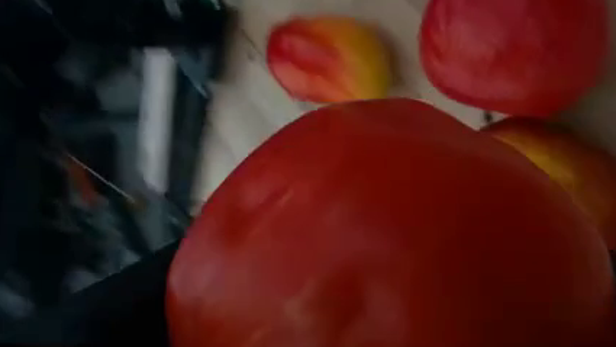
How much distance separates the camera from the red apple seen at <393, 270> in cm? Roughly is fine.

6

Calculate the distance from the spot at pixel <330, 119> to the red apple seen at <393, 270>. Use cm. Roughly is fine.

3

Looking at this photo, would you say the spot at pixel <516, 23> is nearer to the camera than the spot at pixel <306, 13>?

yes

Depth reading at the spot at pixel <373, 247> in cm? Roughly is fine.

6

